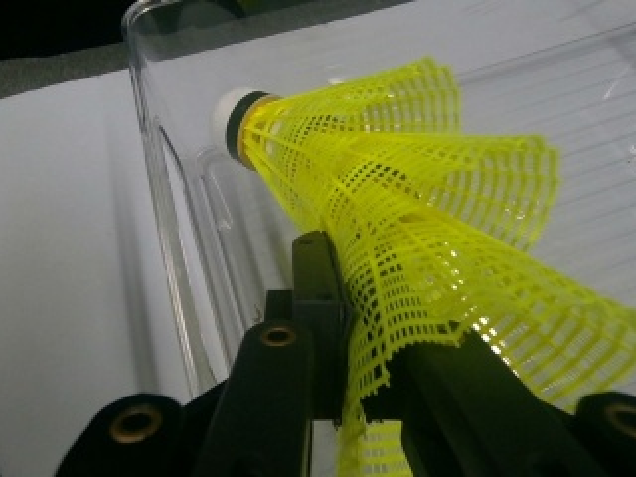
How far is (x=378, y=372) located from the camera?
7.4 centimetres

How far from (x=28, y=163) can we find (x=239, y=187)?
10.5 cm

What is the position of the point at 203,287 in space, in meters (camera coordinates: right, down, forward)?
(-0.047, 0.020, 0.174)

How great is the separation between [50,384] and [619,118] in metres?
0.273

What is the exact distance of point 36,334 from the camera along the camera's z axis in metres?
0.166

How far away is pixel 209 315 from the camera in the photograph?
16.9 cm

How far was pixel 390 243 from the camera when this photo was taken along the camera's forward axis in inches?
3.37

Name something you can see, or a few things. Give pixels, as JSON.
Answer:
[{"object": "yellow mesh shuttlecock", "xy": [418, 199]}, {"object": "clear tray", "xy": [179, 259]}]

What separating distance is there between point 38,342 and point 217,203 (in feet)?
0.296

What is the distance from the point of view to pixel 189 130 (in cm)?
20.9

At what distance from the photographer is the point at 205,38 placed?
237 millimetres

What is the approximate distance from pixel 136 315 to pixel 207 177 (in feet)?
0.223

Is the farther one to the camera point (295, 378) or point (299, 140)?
point (299, 140)

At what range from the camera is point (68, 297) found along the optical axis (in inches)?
6.80

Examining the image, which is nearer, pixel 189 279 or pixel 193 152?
pixel 189 279

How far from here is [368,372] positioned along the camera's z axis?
2.91 inches

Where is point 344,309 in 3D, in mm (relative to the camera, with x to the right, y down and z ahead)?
(5, 13, 78)

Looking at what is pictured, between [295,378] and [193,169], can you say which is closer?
[295,378]
